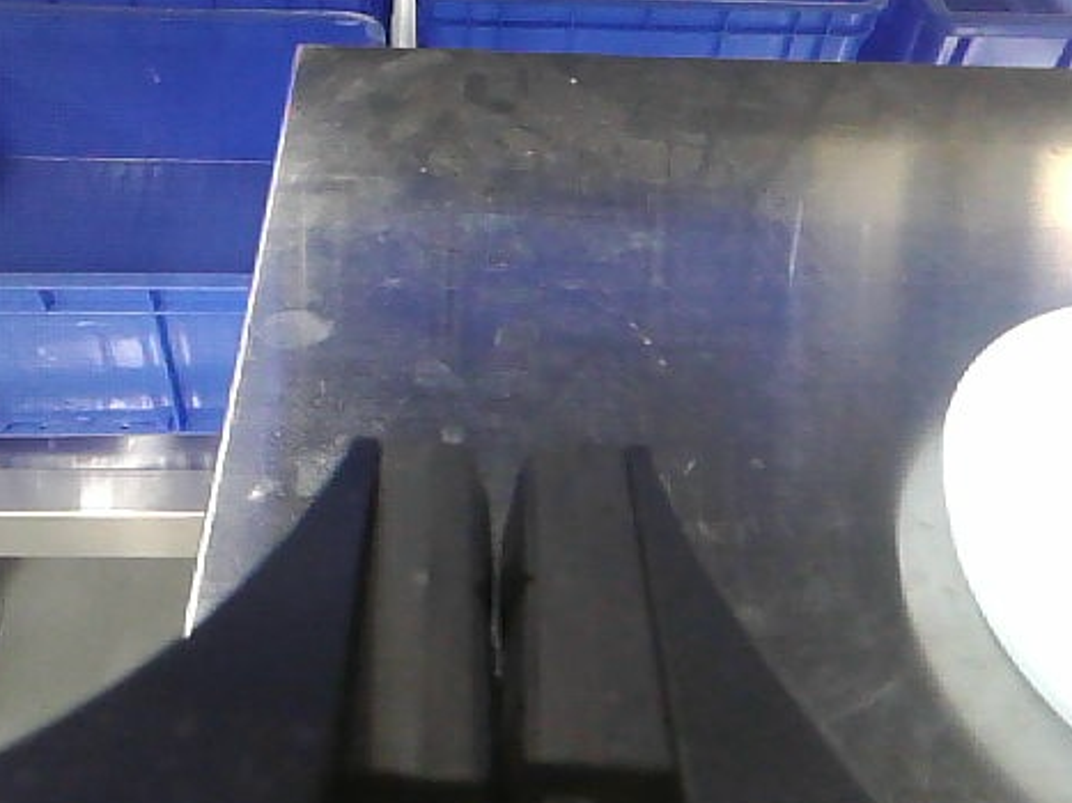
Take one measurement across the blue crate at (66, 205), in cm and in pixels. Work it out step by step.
Actual size ~ 34.2 cm
Opposite edges: (60, 435), (72, 10)
Apparent size = sqrt((72 - 60)**2 + (435 - 10)**2) = 425 px
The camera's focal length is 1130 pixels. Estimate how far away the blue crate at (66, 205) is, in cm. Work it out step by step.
Distance = focal length * actual size / apparent size = 1130 * 34.2 / 425 = 90.9 cm
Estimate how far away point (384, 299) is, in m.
0.39
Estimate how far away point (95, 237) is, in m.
0.95
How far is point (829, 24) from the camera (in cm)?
86.8
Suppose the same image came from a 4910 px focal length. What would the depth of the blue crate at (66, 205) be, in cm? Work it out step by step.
Distance = focal length * actual size / apparent size = 4910 * 34.2 / 425 = 395.1 cm
